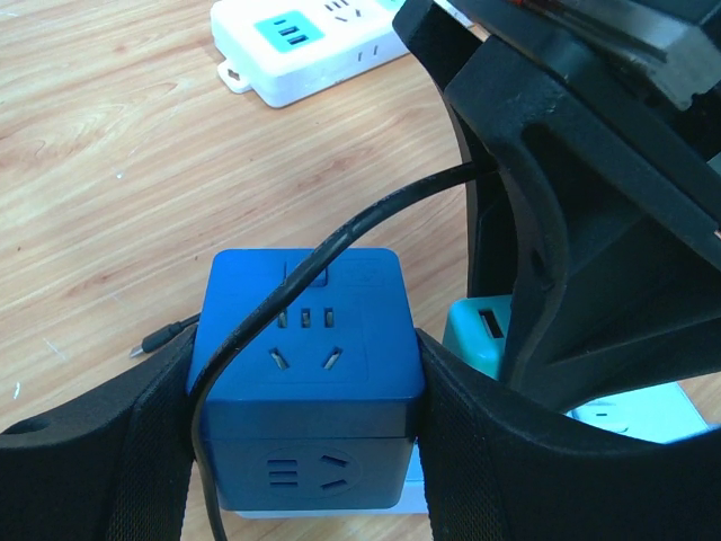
the blue cube socket @ (310, 411) separation from fingertips: 3.7 centimeters
